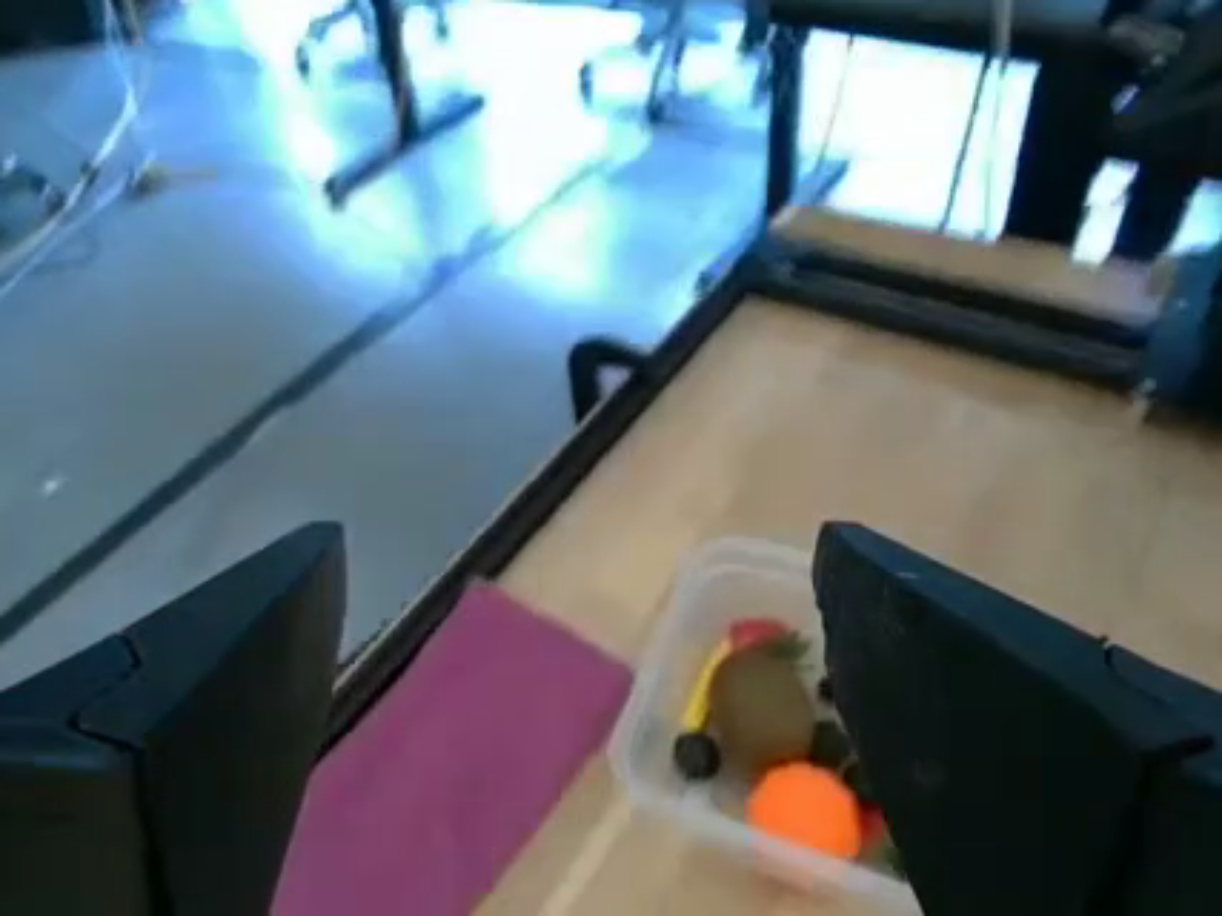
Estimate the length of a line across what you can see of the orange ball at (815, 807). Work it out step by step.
Actual size: about 5.6 cm
Edges: (754, 789), (861, 822)
Apparent size = sqrt((861 - 754)^2 + (822 - 789)^2) = 112 px
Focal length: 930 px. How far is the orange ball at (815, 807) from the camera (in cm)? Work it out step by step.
Depth = focal length * actual size / apparent size = 930 * 5.6 / 112 = 46.5 cm
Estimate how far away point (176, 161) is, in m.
3.59
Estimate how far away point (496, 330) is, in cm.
246.0
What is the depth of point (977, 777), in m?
0.08
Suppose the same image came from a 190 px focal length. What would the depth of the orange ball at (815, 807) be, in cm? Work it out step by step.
Depth = focal length * actual size / apparent size = 190 * 5.6 / 112 = 9.5 cm
